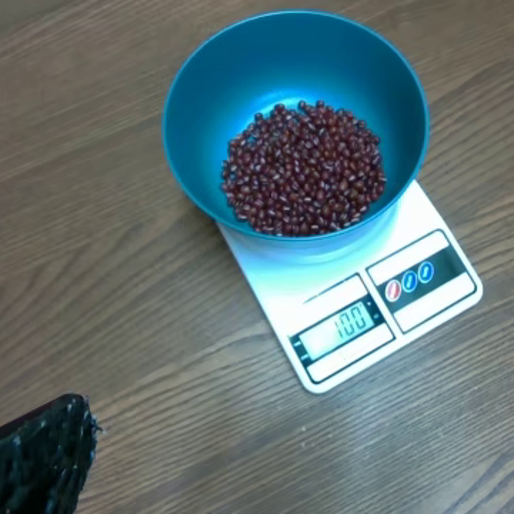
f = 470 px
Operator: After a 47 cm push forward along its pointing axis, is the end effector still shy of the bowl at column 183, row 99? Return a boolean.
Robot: False
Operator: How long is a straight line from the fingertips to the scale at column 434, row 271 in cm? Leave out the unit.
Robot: 26.8
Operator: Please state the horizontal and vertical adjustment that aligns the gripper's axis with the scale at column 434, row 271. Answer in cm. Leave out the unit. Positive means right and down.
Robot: (8.5, 9.0)
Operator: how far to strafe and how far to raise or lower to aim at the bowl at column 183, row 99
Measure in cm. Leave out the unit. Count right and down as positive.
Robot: (-9.1, -3.2)
